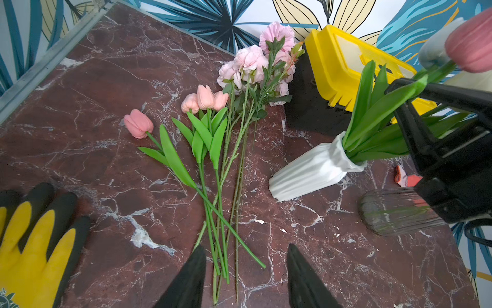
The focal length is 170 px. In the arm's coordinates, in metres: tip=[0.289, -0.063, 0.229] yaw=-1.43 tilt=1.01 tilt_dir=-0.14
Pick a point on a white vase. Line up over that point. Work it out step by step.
White vase: pixel (314, 170)
Going straight down, the gripper lands at: (188, 250)
Gap right in the image ≈ 0.144 m
Gap up in the image ≈ 0.096 m
Image right, in the arm's axes = (cos(yaw), sin(yaw)) = (cos(-1.43), sin(-1.43)) = (0.140, -0.990)
Image up, in the arm's axes = (-sin(yaw), cos(yaw)) = (0.990, 0.140)
Move = gap right * image right + gap up * image up = 0.144 * (0.140, -0.990) + 0.096 * (0.990, 0.140) = (0.115, -0.129) m
Target = tip + move = (0.289, -0.063) + (0.115, -0.129) = (0.404, -0.192) m
Length of the move = sqrt(0.115^2 + (-0.129)^2) = 0.173 m
Lined up before moving (within 0.02 m)? 0.173 >= 0.02, so no
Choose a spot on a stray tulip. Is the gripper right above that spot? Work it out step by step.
Stray tulip: pixel (138, 127)
Going straight down, the gripper lands at: (188, 250)
Gap right in the image ≈ -0.110 m
Gap up in the image ≈ 0.170 m
Image right, in the arm's axes = (cos(yaw), sin(yaw)) = (cos(-1.43), sin(-1.43)) = (0.140, -0.990)
Image up, in the arm's axes = (-sin(yaw), cos(yaw)) = (0.990, 0.140)
Move = gap right * image right + gap up * image up = -0.110 * (0.140, -0.990) + 0.170 * (0.990, 0.140) = (0.153, 0.133) m
Target = tip + move = (0.289, -0.063) + (0.153, 0.133) = (0.442, 0.070) m
Length of the move = sqrt(0.153^2 + 0.133^2) = 0.203 m
Lined up (within 0.02 m)? 0.203 >= 0.02, so no
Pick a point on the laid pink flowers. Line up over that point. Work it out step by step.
Laid pink flowers: pixel (207, 99)
Going straight down, the gripper lands at: (188, 250)
Gap right in the image ≈ -0.006 m, ignoring height (the point only appears right of the landing spot because of the viewpoint)
Gap up in the image ≈ 0.247 m
Image right, in the arm's axes = (cos(yaw), sin(yaw)) = (cos(-1.43), sin(-1.43)) = (0.140, -0.990)
Image up, in the arm's axes = (-sin(yaw), cos(yaw)) = (0.990, 0.140)
Move = gap right * image right + gap up * image up = -0.006 * (0.140, -0.990) + 0.247 * (0.990, 0.140) = (0.244, 0.041) m
Target = tip + move = (0.289, -0.063) + (0.244, 0.041) = (0.533, -0.022) m
Length of the move = sqrt(0.244^2 + 0.041^2) = 0.247 m
Lined up before moving (within 0.02 m)? 0.247 >= 0.02, so no
